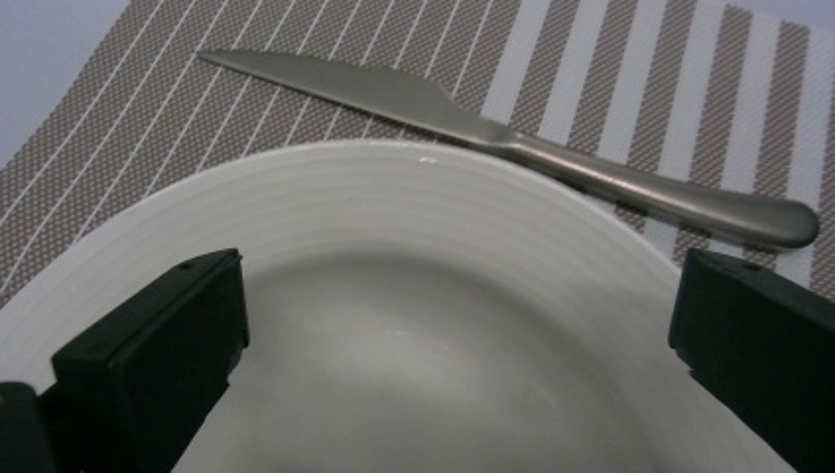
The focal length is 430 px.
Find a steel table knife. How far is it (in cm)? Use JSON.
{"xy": [511, 138], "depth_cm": 15.5}
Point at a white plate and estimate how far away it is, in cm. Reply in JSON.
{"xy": [414, 296], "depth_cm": 12.4}
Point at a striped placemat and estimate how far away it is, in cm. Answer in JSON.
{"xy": [611, 79], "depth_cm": 16.5}
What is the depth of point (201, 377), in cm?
7.1
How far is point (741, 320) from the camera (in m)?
0.072
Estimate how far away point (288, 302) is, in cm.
12.1
